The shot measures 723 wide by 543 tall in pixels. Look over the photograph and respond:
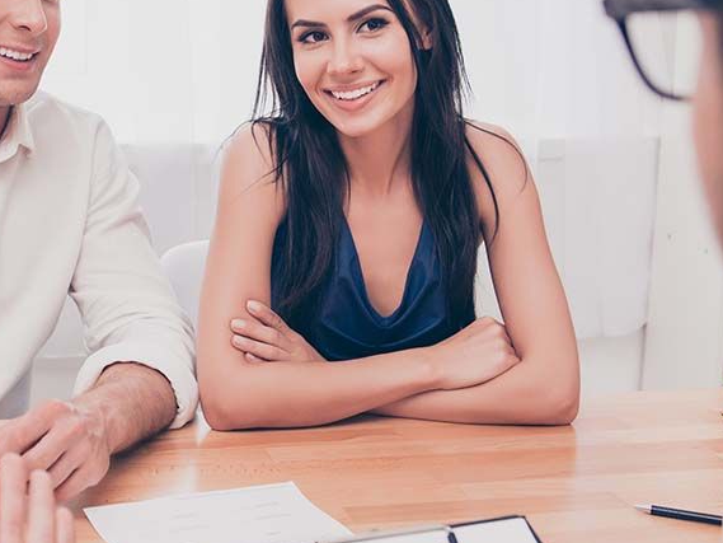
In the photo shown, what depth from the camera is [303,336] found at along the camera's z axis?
4.49 ft

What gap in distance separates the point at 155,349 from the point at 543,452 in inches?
15.6

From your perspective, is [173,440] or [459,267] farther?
[459,267]

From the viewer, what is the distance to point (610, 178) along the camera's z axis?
1.57 metres

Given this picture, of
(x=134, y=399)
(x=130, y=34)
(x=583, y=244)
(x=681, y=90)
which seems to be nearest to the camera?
(x=681, y=90)

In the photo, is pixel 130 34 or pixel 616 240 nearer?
pixel 130 34

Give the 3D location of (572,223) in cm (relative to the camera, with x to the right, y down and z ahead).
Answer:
(27, -6, 154)

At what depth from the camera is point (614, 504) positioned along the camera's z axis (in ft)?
3.30

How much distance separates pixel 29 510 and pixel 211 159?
723 millimetres

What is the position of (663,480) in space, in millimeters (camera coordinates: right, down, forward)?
(259, 179, 1067)

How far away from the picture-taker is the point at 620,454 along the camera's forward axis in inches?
43.9

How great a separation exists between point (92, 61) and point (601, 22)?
2.12 ft

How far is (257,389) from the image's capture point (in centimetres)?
114

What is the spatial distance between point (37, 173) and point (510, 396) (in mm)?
618

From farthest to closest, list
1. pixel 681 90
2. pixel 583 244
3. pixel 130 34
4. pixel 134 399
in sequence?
pixel 583 244, pixel 130 34, pixel 134 399, pixel 681 90

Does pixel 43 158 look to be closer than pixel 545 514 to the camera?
No

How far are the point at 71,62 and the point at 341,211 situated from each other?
38 cm

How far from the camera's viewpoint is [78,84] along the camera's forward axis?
1.31 meters

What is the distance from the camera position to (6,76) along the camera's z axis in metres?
1.31

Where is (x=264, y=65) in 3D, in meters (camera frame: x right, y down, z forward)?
(-0.11, -0.24, 1.36)

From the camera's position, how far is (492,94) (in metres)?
1.48

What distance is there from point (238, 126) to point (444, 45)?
0.29m

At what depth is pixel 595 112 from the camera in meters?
1.58
